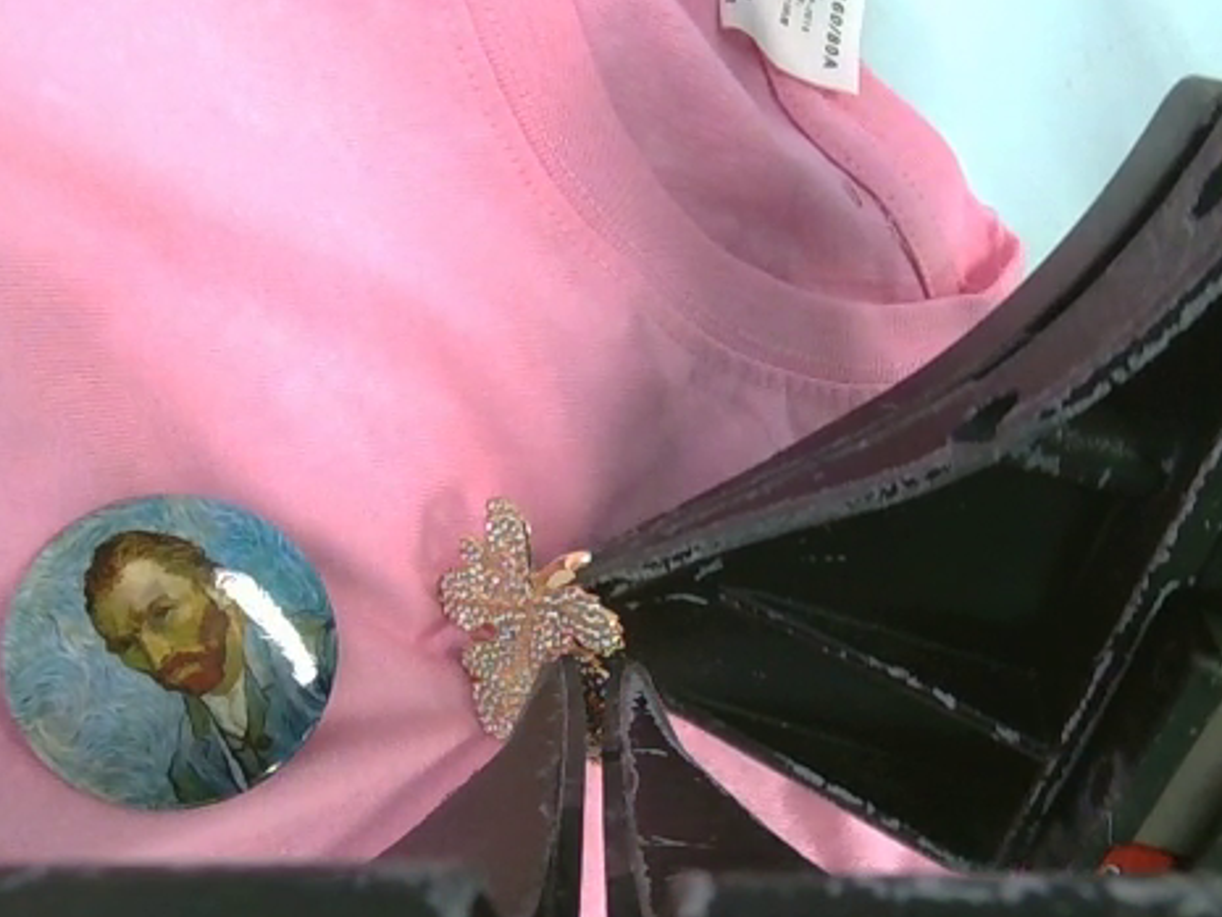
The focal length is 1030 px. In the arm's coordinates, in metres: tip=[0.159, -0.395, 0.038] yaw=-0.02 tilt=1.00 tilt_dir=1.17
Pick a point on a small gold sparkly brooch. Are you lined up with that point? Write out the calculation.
Small gold sparkly brooch: pixel (526, 616)
Where the gripper would land if lowered vertically: (518, 678)
Offset right in the picture: about -0.003 m
Offset up in the picture: about 0.011 m
Picture right, in the arm's axes = (cos(yaw), sin(yaw)) = (cos(-0.02), sin(-0.02)) = (1.000, -0.020)
Picture up, in the arm's axes = (-sin(yaw), cos(yaw)) = (0.020, 1.000)
Move = offset right * picture right + offset up * picture up = -0.003 * (1.000, -0.020) + 0.011 * (0.020, 1.000) = (-0.003, 0.011) m
Target = tip + move = (0.159, -0.395) + (-0.003, 0.011) = (0.156, -0.384) m
Length of the move = sqrt((-0.003)^2 + 0.011^2) = 0.011 m
Lined up (within 0.02 m)? 0.011 < 0.02, so yes
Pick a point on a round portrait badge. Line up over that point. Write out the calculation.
Round portrait badge: pixel (169, 629)
Where the gripper would land if lowered vertically: (518, 678)
Offset right in the picture: about -0.055 m
Offset up in the picture: about 0.010 m
Picture right, in the arm's axes = (cos(yaw), sin(yaw)) = (cos(-0.02), sin(-0.02)) = (1.000, -0.020)
Picture up, in the arm's axes = (-sin(yaw), cos(yaw)) = (0.020, 1.000)
Move = offset right * picture right + offset up * picture up = -0.055 * (1.000, -0.020) + 0.010 * (0.020, 1.000) = (-0.055, 0.011) m
Target = tip + move = (0.159, -0.395) + (-0.055, 0.011) = (0.104, -0.384) m
Length of the move = sqrt((-0.055)^2 + 0.011^2) = 0.056 m
Already lined up (within 0.02 m)? 0.056 >= 0.02, so no
